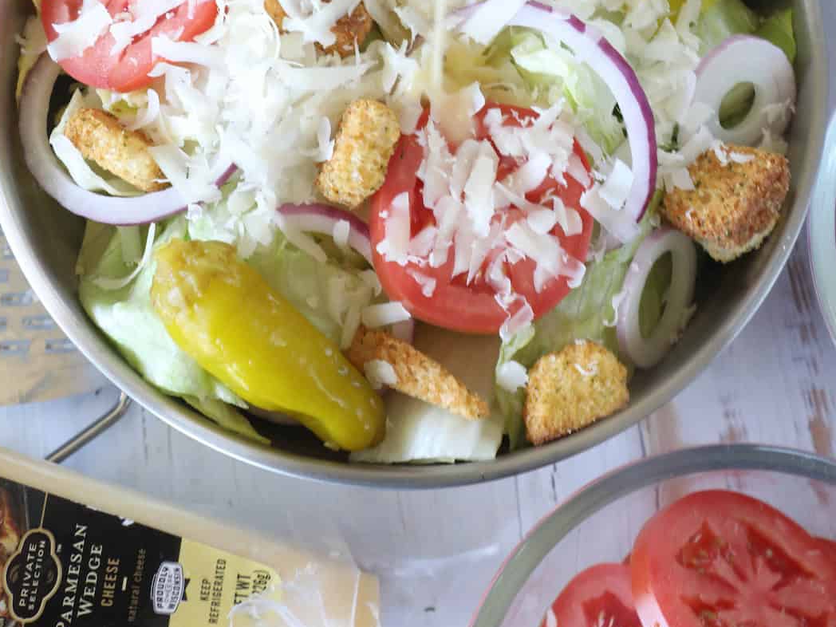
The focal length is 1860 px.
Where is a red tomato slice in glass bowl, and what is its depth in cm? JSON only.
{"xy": [743, 605], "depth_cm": 47.0}
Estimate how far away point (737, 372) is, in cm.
53.4
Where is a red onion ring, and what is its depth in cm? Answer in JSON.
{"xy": [613, 80], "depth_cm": 49.2}
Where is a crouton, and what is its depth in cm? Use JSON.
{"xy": [412, 372], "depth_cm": 48.0}
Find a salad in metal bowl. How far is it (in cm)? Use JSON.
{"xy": [357, 124], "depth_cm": 47.9}
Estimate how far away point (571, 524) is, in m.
0.480
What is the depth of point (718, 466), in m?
0.486
